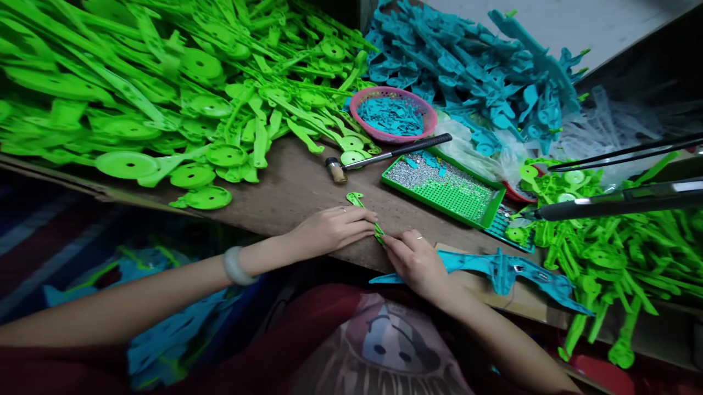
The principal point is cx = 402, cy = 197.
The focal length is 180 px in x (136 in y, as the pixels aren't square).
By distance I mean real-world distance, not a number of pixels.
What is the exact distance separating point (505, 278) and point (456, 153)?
32.3 cm

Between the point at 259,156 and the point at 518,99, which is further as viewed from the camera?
the point at 518,99

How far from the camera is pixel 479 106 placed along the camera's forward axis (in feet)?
1.418

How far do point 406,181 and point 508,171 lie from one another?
0.701ft

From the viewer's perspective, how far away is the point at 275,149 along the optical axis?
32.0 centimetres

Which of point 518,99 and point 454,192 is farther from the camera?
point 518,99

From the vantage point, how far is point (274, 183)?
29.7cm

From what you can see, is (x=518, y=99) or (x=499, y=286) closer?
(x=499, y=286)

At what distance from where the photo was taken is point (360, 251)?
0.954ft

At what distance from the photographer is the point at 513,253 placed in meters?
0.385

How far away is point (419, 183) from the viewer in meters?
0.357

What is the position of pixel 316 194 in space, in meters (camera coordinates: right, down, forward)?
(-0.149, -0.007, 0.307)

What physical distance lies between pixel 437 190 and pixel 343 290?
1.007ft

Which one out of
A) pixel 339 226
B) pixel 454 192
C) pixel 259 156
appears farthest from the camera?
pixel 454 192

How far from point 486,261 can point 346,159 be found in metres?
0.356

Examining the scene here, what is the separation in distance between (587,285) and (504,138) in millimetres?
443

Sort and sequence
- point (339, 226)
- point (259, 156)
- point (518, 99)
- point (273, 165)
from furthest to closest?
point (518, 99) → point (273, 165) → point (259, 156) → point (339, 226)

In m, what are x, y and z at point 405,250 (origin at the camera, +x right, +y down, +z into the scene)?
(0.004, 0.095, 0.241)

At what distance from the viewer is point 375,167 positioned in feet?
1.178

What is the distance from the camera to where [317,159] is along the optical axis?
1.088 ft

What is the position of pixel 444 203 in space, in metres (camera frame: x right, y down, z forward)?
(0.087, 0.015, 0.359)

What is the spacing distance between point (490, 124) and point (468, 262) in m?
0.404

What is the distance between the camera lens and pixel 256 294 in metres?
0.458
